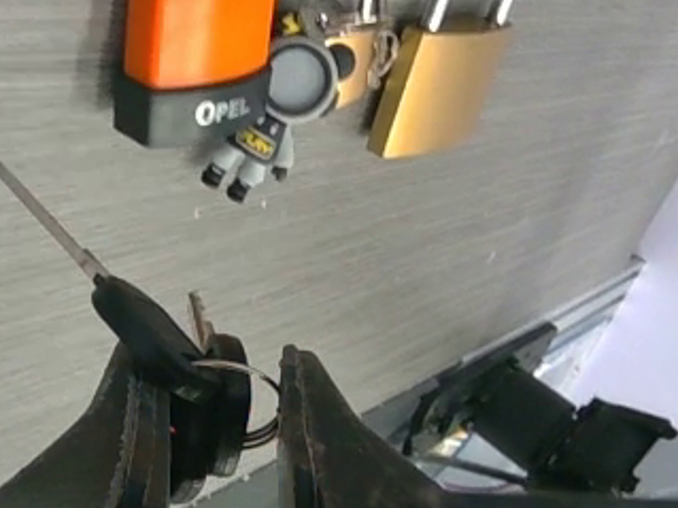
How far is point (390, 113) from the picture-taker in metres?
0.315

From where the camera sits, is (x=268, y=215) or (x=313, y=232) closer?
(x=268, y=215)

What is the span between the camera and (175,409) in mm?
125

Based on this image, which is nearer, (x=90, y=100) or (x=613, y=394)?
(x=90, y=100)

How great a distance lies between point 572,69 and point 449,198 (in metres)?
0.102

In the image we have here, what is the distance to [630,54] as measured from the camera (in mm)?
509

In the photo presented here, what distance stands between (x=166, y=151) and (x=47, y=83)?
0.172 feet

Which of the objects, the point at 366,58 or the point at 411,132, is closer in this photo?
the point at 366,58

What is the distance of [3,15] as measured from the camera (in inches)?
7.14

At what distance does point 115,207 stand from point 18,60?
0.206 ft

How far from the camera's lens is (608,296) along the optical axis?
0.851m

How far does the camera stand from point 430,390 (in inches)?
22.80

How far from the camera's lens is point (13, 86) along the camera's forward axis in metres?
0.194

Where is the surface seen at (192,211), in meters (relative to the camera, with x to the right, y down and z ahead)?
(-0.049, -0.014, 0.273)

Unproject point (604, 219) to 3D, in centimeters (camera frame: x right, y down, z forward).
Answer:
(20.7, -2.7, 68.1)

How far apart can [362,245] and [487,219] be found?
12.8 centimetres

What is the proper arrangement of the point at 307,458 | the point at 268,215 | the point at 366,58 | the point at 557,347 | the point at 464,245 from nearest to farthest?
1. the point at 307,458
2. the point at 366,58
3. the point at 268,215
4. the point at 464,245
5. the point at 557,347

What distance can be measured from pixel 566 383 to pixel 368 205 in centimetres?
62.6

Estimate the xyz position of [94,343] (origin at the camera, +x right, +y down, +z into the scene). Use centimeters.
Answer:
(-8.2, 3.0, 27.2)

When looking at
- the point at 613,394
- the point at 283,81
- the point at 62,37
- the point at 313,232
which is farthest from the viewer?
the point at 613,394

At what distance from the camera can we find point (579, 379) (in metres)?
0.955

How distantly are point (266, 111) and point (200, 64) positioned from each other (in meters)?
0.042

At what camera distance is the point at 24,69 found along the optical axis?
19.3 centimetres
